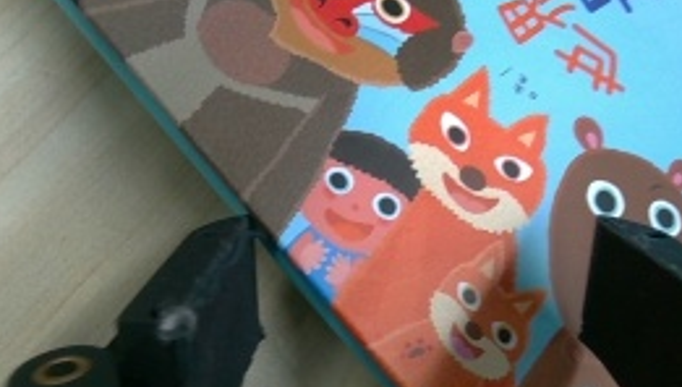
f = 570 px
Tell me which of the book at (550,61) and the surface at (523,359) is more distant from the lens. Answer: the book at (550,61)
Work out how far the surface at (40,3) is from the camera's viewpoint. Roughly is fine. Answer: about 13 centimetres
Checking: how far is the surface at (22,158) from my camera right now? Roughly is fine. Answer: about 12 centimetres
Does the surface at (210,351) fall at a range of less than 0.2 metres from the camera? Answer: yes
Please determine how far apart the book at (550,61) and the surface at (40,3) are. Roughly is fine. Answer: about 12 centimetres
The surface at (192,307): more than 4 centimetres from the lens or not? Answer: yes
